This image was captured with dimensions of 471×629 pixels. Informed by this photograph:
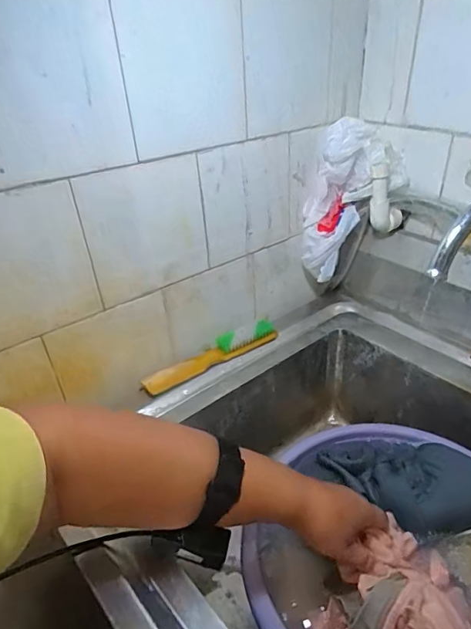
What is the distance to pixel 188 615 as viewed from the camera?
1.150 feet

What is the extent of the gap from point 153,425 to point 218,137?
34.7 centimetres

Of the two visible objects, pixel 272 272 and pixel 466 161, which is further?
pixel 272 272

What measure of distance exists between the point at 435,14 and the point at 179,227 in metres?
0.41

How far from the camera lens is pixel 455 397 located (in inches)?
22.33

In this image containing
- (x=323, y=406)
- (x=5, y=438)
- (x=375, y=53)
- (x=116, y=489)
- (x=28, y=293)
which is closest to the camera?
(x=5, y=438)

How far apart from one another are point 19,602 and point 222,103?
659mm

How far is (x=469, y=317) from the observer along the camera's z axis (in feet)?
1.94

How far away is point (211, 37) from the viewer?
48.2 centimetres

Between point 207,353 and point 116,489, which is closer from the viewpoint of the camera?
point 116,489

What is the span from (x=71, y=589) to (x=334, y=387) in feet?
1.59

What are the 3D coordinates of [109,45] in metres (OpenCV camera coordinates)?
(-0.117, -0.251, 0.435)

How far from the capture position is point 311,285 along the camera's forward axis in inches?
29.64

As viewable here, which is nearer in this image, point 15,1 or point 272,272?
point 15,1

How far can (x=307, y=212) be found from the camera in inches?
25.94

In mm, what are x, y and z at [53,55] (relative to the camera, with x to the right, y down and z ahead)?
(-158, -225, 409)

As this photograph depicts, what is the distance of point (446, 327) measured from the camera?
621 mm

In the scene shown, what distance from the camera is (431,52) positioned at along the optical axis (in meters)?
0.56

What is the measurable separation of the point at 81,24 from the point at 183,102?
0.12 m

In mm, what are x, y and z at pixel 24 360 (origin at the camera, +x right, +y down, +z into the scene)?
(-227, 51, 489)

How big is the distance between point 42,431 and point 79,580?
14.24 inches

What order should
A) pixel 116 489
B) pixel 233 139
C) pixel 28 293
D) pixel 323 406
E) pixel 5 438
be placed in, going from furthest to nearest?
pixel 323 406
pixel 233 139
pixel 28 293
pixel 116 489
pixel 5 438

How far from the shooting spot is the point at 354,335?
676 millimetres
